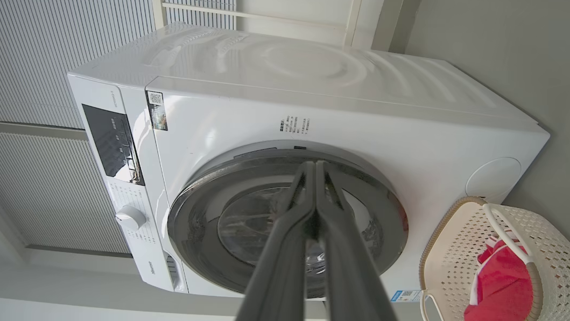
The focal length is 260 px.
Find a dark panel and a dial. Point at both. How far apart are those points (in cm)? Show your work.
Dark panel: pixel (111, 140), depth ≈ 47.4 cm
Dial: pixel (131, 216), depth ≈ 56.5 cm
Difference in the image plane ≈ 16.3 cm
Depth difference = 56.5 − 47.4 = 9.1 cm
Distance = √(difference in the image plane² + depth difference²) = √(16.3² + 9.1²) = 18.7 cm
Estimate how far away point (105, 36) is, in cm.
139.7
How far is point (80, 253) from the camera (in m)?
2.239
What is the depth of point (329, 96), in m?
0.483
